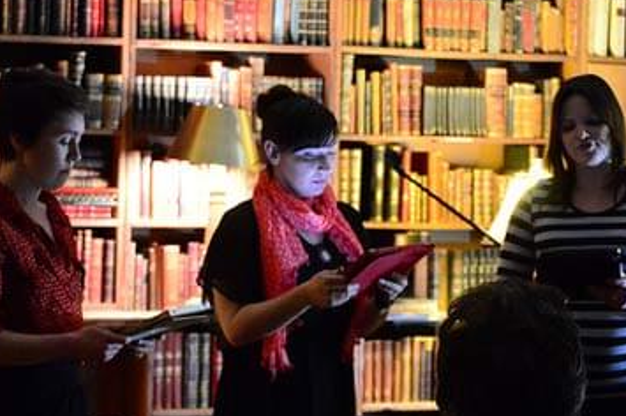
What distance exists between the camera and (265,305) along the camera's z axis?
189 inches

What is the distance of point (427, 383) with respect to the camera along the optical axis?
893cm

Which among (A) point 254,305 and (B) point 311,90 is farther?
(B) point 311,90

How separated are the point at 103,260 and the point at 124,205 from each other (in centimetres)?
20

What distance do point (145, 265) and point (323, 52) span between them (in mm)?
961

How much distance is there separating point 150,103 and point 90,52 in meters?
0.44

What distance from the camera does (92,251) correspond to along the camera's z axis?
8446mm

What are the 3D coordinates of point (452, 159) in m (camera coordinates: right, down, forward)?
(0.52, -0.18, 9.29)

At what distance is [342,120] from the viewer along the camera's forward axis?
8.73m

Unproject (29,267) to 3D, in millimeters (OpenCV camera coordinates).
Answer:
(-486, 101, 4297)

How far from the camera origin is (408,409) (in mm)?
8894

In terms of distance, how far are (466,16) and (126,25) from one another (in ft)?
4.17

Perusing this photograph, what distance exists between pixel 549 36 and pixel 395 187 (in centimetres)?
81

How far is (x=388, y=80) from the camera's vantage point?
8855 mm

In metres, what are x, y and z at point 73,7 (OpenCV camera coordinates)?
(-0.81, -0.67, 8.46)

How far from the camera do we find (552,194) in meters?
5.25

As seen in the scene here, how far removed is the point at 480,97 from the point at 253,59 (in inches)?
33.9

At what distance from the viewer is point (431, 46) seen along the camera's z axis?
29.1 feet

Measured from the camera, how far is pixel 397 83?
8865 mm

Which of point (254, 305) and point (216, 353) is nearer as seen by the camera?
point (254, 305)

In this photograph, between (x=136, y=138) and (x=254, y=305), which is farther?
(x=136, y=138)
